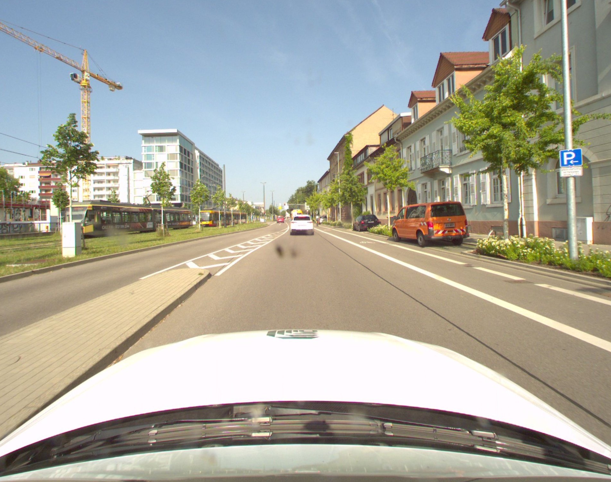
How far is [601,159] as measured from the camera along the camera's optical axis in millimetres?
11179

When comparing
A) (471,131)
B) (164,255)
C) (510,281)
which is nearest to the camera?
(510,281)

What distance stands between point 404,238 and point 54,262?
48.1ft

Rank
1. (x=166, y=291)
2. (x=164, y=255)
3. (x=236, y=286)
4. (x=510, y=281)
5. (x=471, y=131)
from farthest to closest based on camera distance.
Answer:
(x=164, y=255)
(x=471, y=131)
(x=510, y=281)
(x=236, y=286)
(x=166, y=291)

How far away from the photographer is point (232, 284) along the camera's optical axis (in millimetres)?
7117

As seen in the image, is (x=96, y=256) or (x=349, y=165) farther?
(x=349, y=165)

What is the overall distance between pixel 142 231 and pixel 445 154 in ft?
106

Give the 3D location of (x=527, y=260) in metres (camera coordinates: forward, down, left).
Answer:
(9.18, 0.49, -6.16)

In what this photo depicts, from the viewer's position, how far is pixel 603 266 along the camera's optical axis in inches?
291

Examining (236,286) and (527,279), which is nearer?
(236,286)

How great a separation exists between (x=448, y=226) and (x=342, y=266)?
21.3 feet

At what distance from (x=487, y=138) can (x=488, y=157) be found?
83 cm

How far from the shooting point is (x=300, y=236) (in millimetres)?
25133

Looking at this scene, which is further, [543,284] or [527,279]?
[527,279]

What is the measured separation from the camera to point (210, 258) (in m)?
11.7

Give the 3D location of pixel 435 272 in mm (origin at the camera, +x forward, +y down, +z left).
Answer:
(8602, 795, -3430)

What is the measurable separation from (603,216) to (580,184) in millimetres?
1517

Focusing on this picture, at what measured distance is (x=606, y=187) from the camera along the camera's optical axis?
11.1 metres

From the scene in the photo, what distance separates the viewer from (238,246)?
1704 cm

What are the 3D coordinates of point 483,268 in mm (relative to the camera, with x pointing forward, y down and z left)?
(9266, 735, -5011)

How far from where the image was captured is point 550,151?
10.8m

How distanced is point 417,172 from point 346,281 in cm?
2137

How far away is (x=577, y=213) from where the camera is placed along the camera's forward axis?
12494mm
